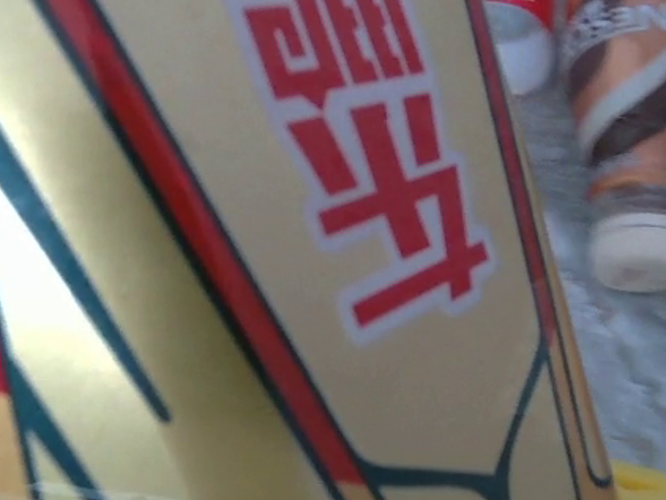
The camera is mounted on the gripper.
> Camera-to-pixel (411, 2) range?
about 6.1 cm
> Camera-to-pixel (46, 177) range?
about 4.4 cm
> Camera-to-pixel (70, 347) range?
about 4.4 cm
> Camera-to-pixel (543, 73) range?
about 30.4 cm
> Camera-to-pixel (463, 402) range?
about 5.8 cm
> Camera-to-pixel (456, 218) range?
about 6.1 cm
